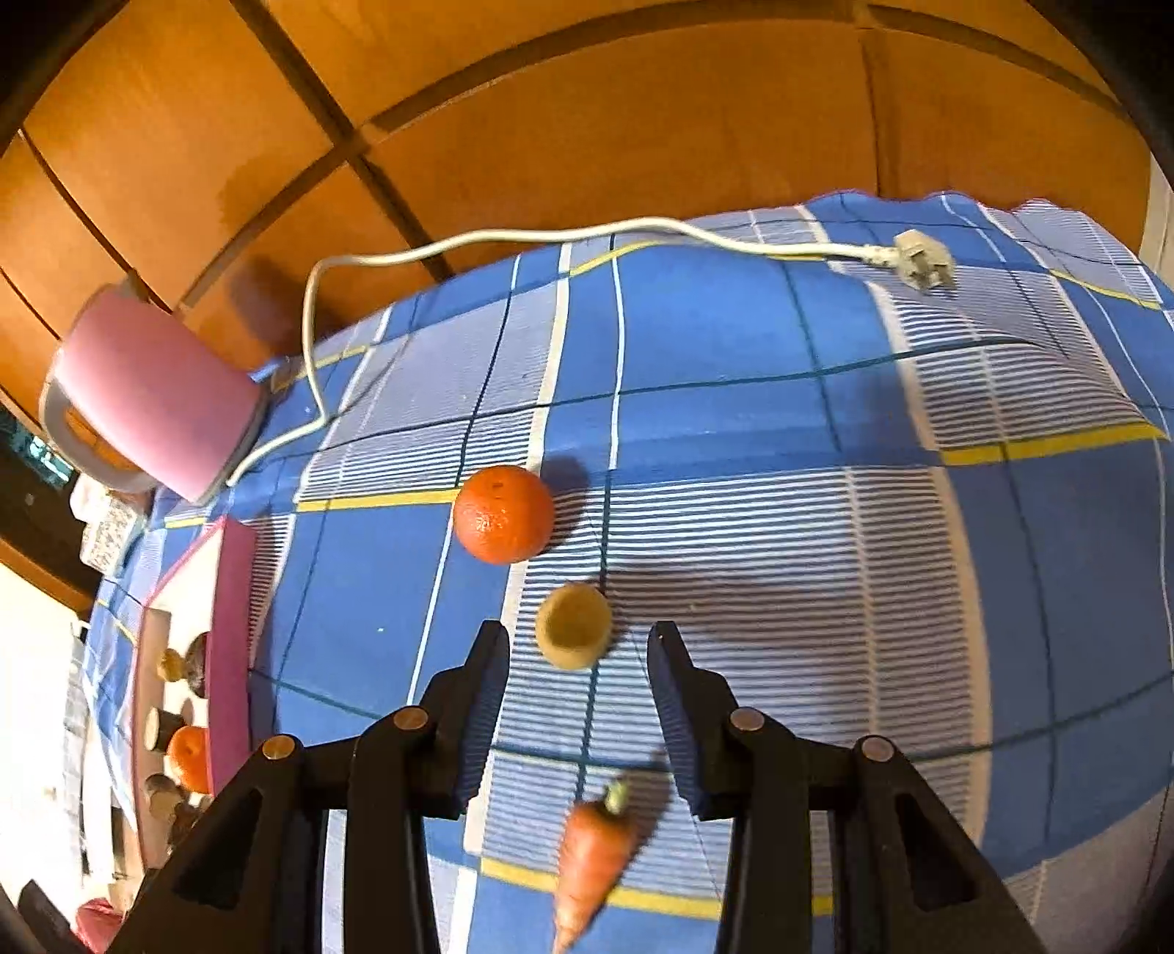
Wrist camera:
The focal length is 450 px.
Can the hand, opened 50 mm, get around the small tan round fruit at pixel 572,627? Yes.
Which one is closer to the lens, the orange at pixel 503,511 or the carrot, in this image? The carrot.
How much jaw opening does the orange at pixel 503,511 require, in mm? About 38 mm.
